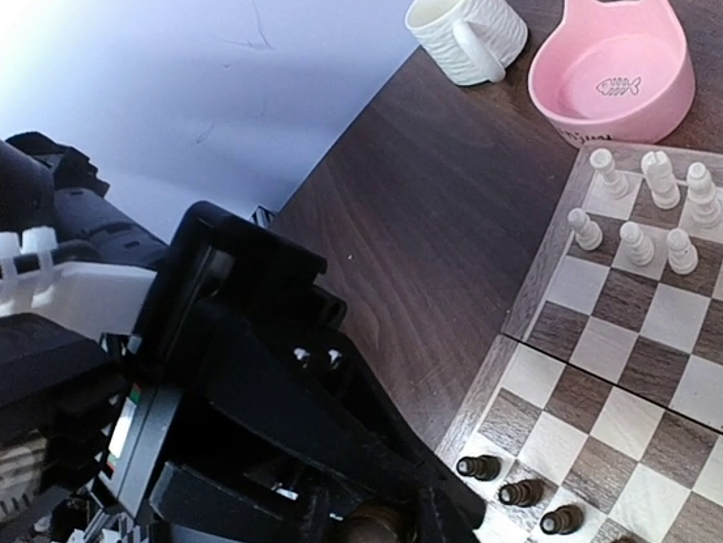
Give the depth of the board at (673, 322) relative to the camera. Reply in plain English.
The range from the camera to the board at (673, 322) is 7.1 inches.
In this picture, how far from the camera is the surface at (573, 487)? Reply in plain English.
From the lens, the surface at (573, 487) is about 7.3 inches away.
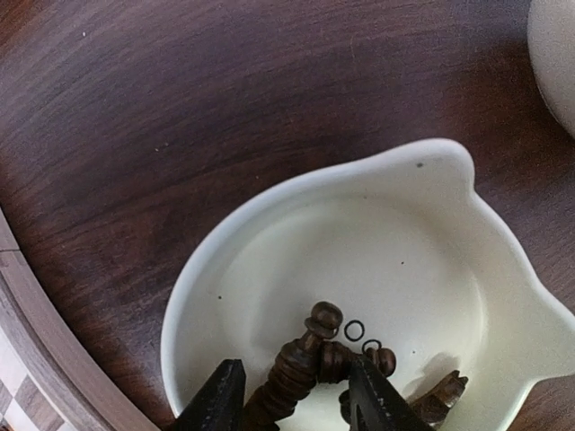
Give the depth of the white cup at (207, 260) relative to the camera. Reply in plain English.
The range from the camera to the white cup at (207, 260) is 3.3 inches.
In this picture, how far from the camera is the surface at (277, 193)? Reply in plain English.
From the lens, the surface at (277, 193) is about 3.3 inches away.
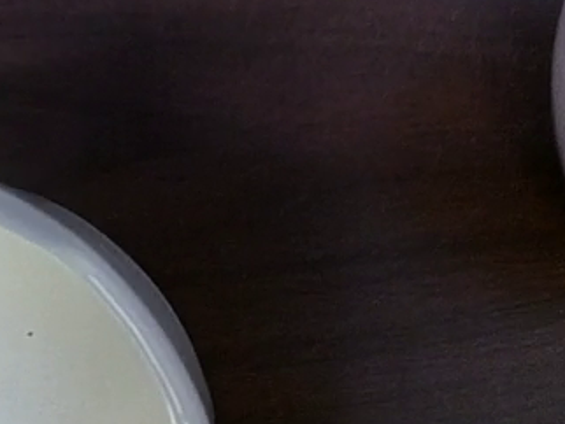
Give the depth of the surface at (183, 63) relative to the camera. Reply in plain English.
The range from the camera to the surface at (183, 63) is 5.3 inches.
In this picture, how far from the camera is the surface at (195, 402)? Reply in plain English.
From the lens, the surface at (195, 402) is about 3.6 inches away.
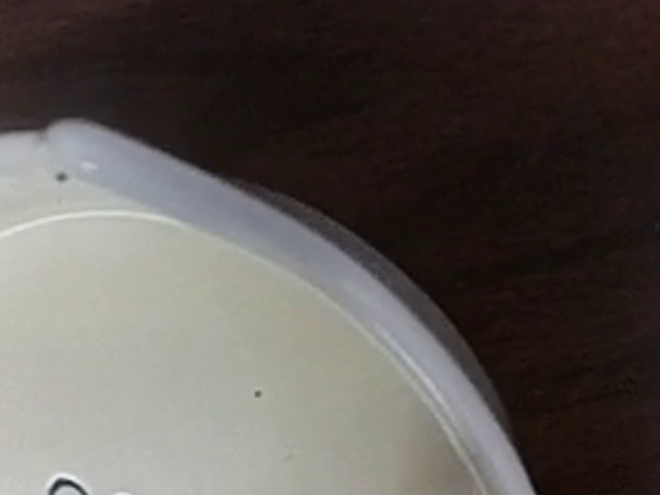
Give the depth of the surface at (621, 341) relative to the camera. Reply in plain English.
The range from the camera to the surface at (621, 341) is 4.8 inches.
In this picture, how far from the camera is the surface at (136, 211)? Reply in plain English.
From the lens, the surface at (136, 211) is about 4.5 inches away.
